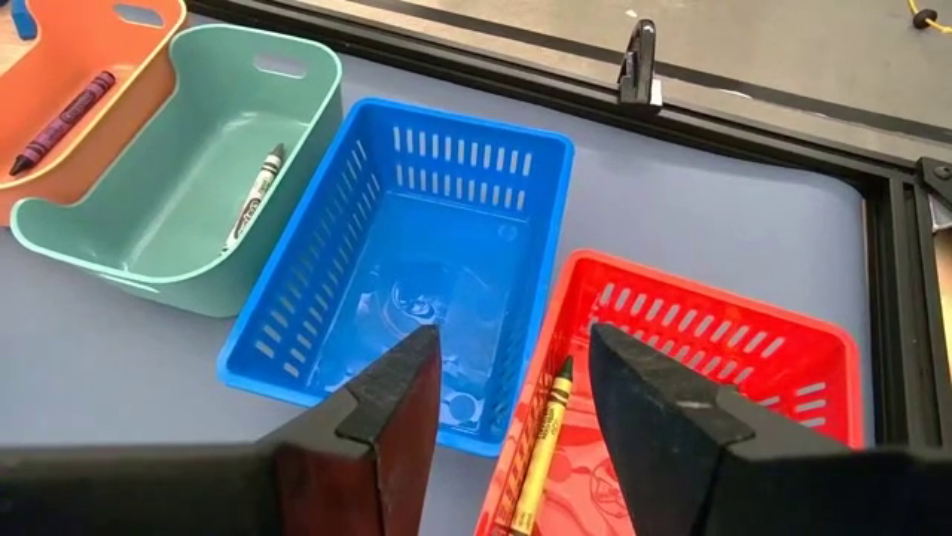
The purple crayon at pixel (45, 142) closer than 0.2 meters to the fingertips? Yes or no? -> No.
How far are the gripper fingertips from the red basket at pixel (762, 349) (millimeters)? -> Around 145 millimeters, I'd say.
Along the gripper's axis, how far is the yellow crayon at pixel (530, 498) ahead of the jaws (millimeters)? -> 56 millimeters or so.
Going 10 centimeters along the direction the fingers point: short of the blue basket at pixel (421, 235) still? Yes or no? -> Yes.
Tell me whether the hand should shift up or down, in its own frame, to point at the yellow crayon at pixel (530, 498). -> Go down.
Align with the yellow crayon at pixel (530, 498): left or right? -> Easy: right.
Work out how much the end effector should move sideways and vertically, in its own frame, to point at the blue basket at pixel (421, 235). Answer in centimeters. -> It's 4.1 centimeters left and 2.3 centimeters down in the gripper's frame.
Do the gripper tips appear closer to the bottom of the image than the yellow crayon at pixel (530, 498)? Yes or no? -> No.
